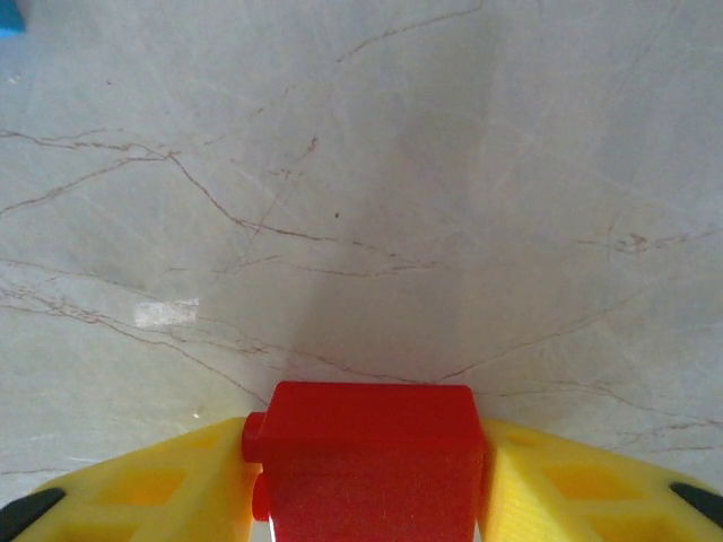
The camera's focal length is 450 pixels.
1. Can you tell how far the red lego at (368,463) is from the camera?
The camera is 7.5 centimetres from the red lego at (368,463).
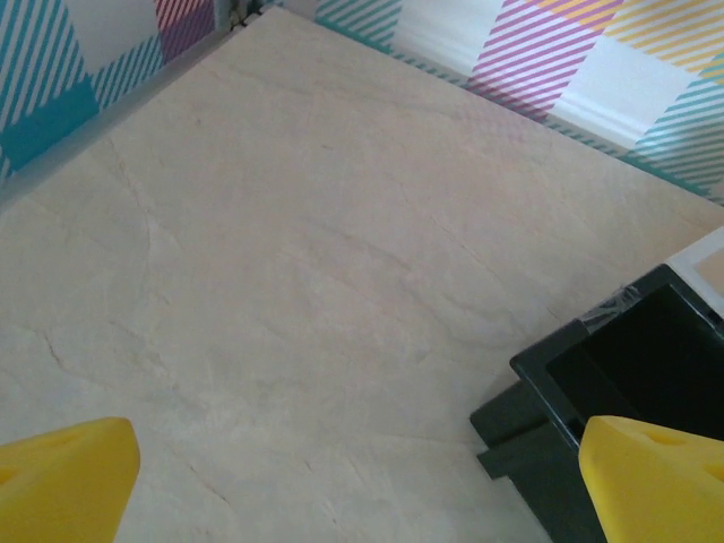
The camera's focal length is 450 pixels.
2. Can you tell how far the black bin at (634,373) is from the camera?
The camera is 25.9 centimetres from the black bin at (634,373).
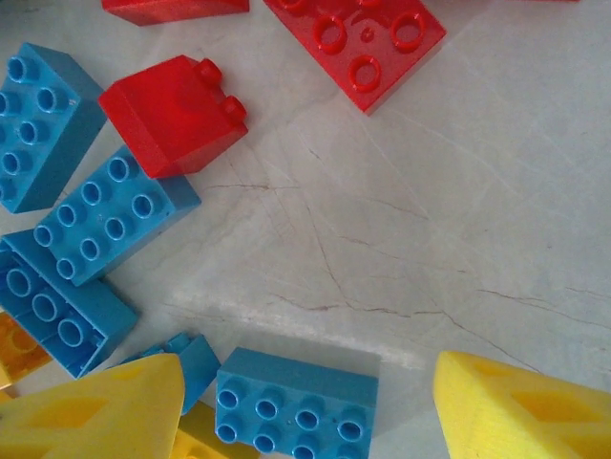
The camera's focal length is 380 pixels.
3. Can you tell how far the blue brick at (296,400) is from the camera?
The camera is 14.1 centimetres from the blue brick at (296,400).
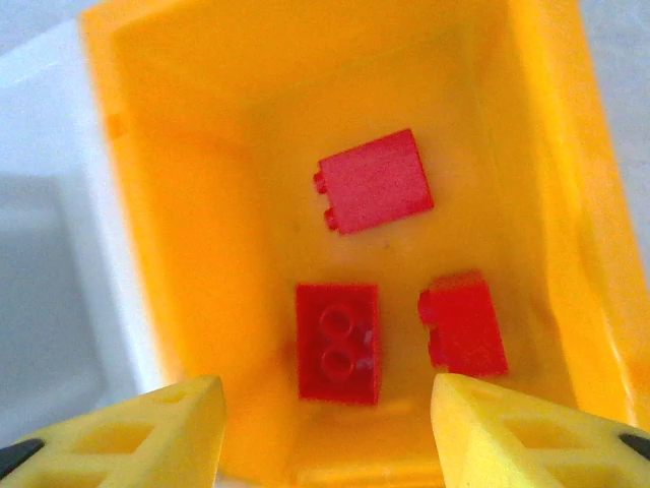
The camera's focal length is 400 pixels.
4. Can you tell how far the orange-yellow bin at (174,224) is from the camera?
The camera is 12.0 centimetres from the orange-yellow bin at (174,224).
